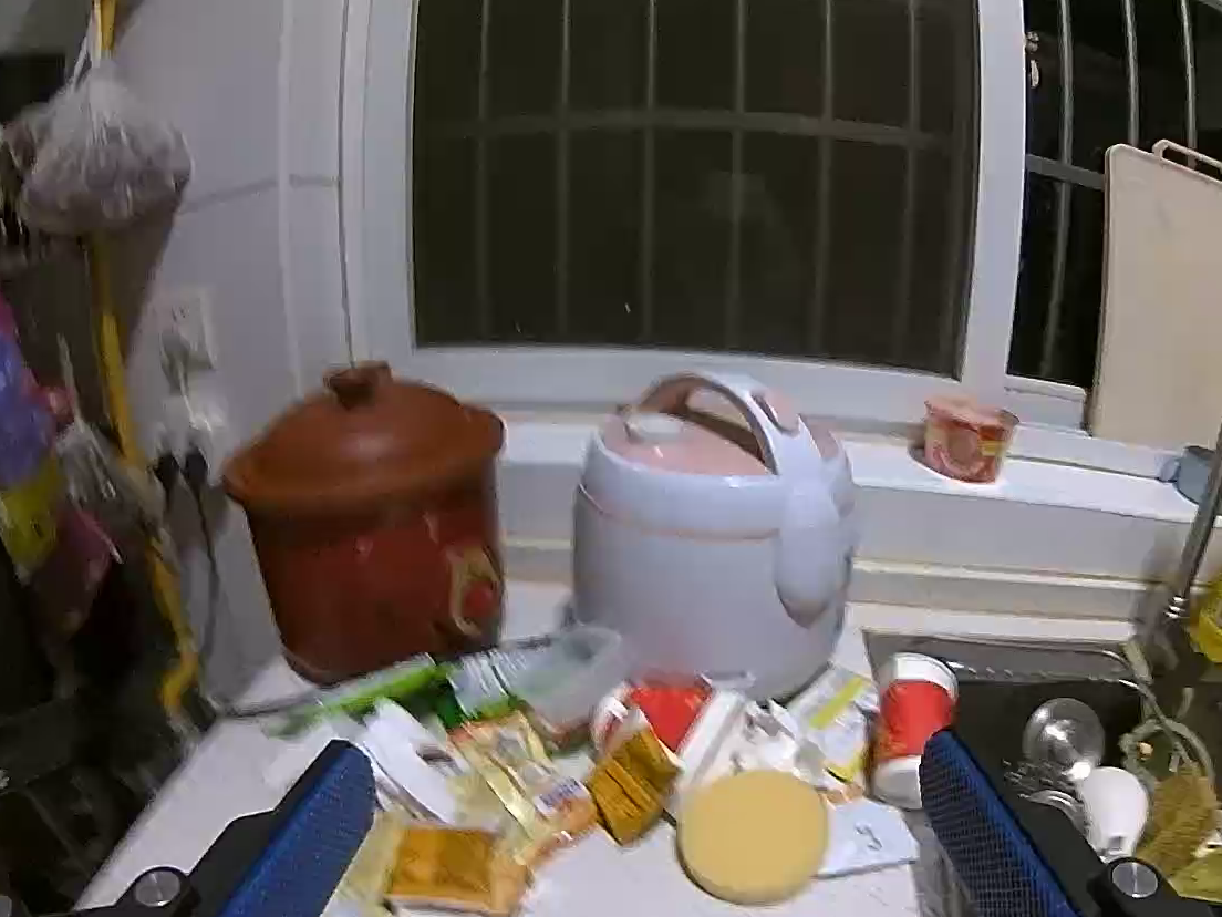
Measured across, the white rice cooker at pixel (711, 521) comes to 0.190 m.
